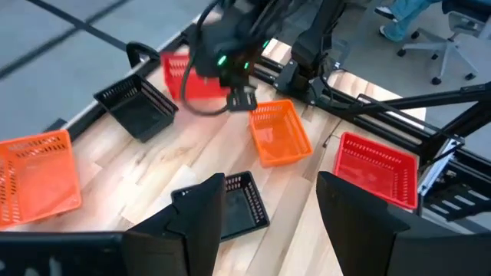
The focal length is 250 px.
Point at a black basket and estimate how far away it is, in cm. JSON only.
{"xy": [132, 100], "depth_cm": 60.8}
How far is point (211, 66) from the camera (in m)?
0.351
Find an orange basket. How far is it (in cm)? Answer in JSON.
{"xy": [40, 188], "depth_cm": 46.0}
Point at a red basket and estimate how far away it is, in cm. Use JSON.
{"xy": [374, 165], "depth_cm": 53.6}
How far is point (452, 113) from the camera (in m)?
1.809
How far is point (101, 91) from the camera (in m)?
0.554
